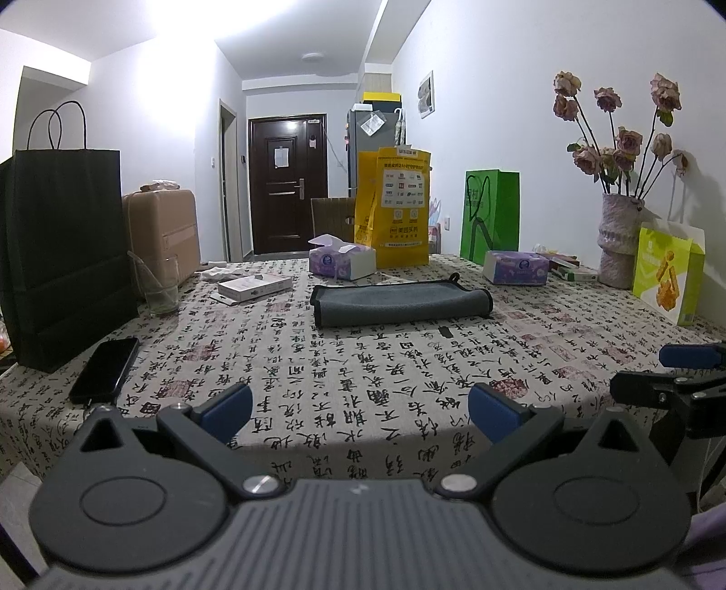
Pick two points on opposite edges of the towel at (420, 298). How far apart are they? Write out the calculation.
True span ≈ 29.3 cm
Edge pixels: (312, 307), (490, 293)
Span in pixels = √((490 − 312)² + (307 − 293)²) = 179 px
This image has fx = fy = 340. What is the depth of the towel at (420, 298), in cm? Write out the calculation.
Depth = focal length × true span / span in pixels = 340 × 29.3 / 179 = 55.7 cm
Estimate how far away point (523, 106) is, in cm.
116.6
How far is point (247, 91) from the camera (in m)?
4.141
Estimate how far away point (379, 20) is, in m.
2.300
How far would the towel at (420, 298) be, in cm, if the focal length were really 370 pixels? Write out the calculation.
Depth = focal length × true span / span in pixels = 370 × 29.3 / 179 = 60.6 cm
